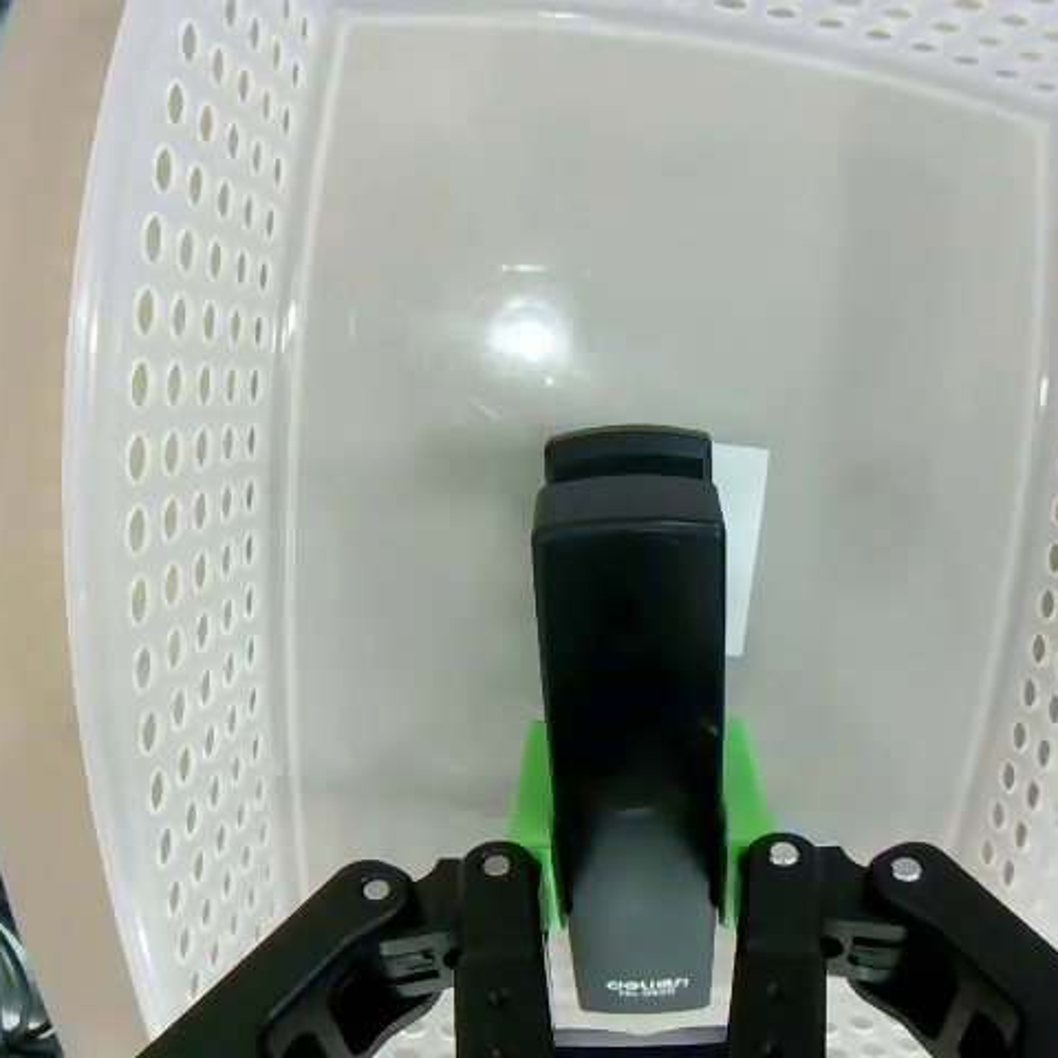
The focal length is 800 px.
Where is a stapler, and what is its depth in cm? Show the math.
Pixel: (627, 640)
Edges: (544, 720), (723, 719)
Size in the image = √((723 - 544)² + (720 - 719)²) = 179 px
True size ≈ 2.5 cm
Depth = focal length · true size / size in the image = 800 · 2.5 / 179 = 11.2 cm
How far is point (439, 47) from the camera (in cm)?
16.0
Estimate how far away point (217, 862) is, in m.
0.151
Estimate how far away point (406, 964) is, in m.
0.094
